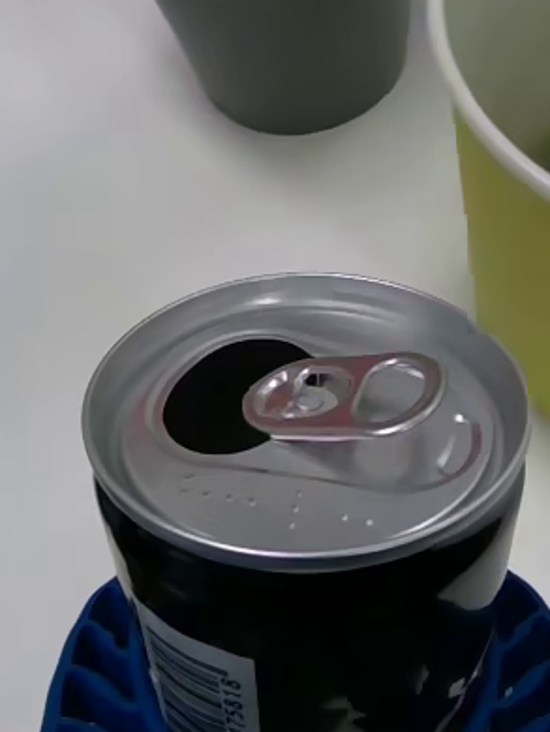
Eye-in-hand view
[request] I need to know which of the surface at (156, 89) and the surface at (6, 385) is farther from the camera.
[reply] surface at (156, 89)
[request] Estimate depth: the surface at (19, 472). Give it in meters. Round it. Leave out the unit.
[reply] 0.43
[request] Which one is closer to the lens, the surface at (397, 102) or the surface at (539, 104), in this image?
[reply] surface at (539, 104)
[request] How far off is the surface at (72, 417) from the surface at (6, 385), in meters? Round it. Leave out the unit.
[reply] 0.05
[request] Along the viewing direction, how far away is the surface at (380, 83), in meters? Round it. Leave out the unit.
[reply] 0.49
[request] If I'm looking through this camera, how far away is the surface at (72, 417), in meters? Round it. Leave out the unit.
[reply] 0.45
